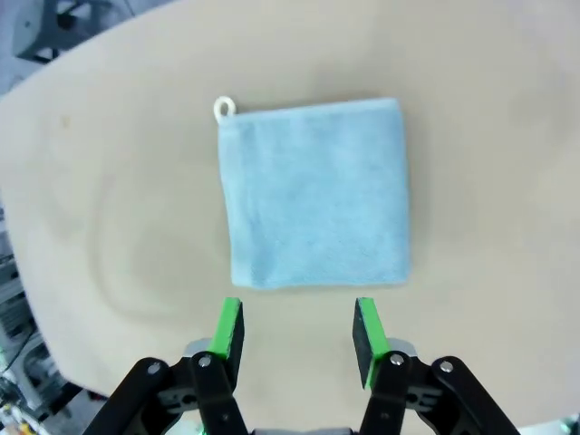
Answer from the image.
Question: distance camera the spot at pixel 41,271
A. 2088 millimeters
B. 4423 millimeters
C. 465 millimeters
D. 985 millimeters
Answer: C

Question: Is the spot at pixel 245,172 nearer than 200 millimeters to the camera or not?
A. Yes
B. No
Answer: B

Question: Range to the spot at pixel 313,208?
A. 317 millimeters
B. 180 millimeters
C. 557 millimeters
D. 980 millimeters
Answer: A

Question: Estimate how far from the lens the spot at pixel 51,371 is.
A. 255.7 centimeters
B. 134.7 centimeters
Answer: B

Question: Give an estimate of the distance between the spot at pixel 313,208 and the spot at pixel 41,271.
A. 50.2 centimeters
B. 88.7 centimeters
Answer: A

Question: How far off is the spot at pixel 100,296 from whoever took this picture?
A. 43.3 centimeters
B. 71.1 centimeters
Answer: A

